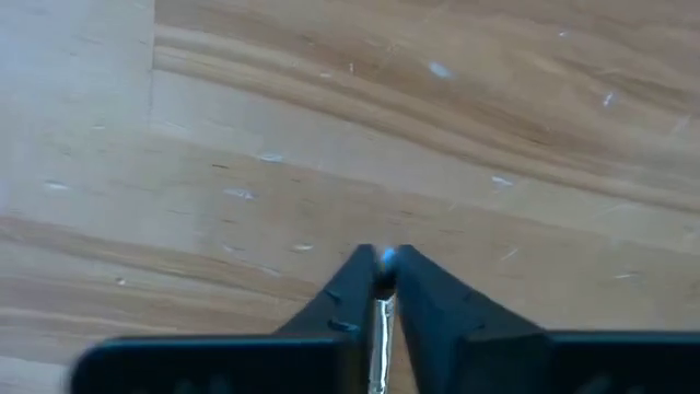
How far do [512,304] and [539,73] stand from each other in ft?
0.218

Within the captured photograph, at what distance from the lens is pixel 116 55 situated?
0.080m

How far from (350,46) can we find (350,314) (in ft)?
0.195

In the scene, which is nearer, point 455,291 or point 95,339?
point 455,291

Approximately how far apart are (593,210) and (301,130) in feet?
0.277

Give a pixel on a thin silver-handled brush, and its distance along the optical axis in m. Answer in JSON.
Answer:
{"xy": [381, 339], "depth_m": 0.110}

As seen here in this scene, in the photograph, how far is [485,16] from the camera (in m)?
0.082

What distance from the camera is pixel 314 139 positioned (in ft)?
0.292

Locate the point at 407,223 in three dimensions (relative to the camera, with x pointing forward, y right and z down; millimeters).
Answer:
(97, 14, 7)

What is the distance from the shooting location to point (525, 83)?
8.7 cm

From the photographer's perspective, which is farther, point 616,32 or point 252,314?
point 252,314

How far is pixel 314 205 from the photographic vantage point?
9.4 centimetres

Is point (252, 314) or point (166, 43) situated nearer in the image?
point (166, 43)

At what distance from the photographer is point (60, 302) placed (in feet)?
0.330

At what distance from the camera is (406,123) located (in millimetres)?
89

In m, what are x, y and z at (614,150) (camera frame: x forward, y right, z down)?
(0.094, 0.070, -0.013)

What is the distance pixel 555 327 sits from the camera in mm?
112

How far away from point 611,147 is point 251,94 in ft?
0.312
